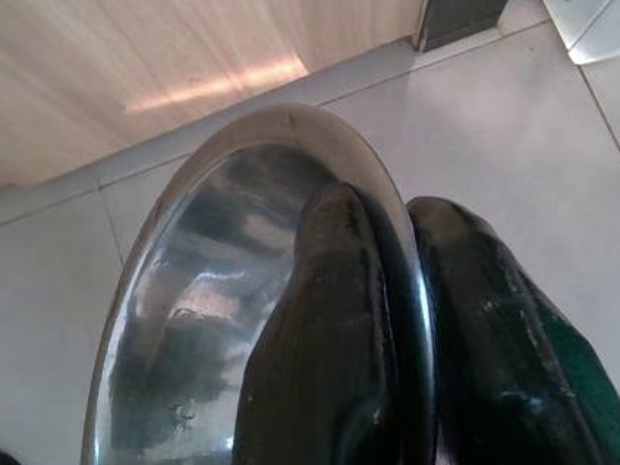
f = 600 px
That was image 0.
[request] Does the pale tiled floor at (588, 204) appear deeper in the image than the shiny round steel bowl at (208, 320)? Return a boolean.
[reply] true
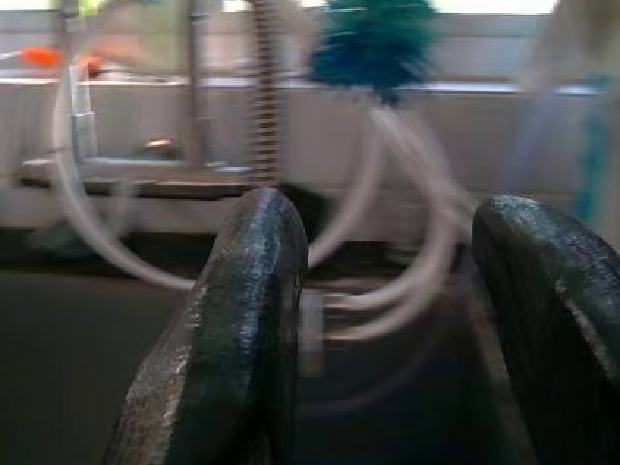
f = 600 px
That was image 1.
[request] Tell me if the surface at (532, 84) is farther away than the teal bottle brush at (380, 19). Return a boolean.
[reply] true
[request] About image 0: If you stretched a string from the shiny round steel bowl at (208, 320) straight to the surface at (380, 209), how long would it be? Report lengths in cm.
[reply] 10.2 cm
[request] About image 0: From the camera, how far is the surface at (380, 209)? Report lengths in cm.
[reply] 8.6 cm
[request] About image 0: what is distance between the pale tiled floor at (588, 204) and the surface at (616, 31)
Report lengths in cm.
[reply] 19.3 cm
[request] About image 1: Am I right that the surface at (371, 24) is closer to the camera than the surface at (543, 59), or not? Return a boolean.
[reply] true
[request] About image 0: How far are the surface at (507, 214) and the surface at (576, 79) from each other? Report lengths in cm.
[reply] 18.1 cm
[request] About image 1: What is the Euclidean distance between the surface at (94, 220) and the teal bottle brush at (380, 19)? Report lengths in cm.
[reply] 28.0 cm
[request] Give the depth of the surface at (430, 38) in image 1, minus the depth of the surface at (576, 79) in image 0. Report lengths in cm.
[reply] -39.9 cm
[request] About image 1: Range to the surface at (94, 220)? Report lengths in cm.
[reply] 44.7 cm
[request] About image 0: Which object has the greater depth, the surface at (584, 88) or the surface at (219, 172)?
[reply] the surface at (584, 88)
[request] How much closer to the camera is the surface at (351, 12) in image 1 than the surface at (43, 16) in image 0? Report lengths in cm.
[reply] 13.5 cm
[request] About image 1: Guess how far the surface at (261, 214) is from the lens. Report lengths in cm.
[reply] 8.9 cm
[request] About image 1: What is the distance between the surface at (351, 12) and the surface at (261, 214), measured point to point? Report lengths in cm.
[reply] 21.2 cm
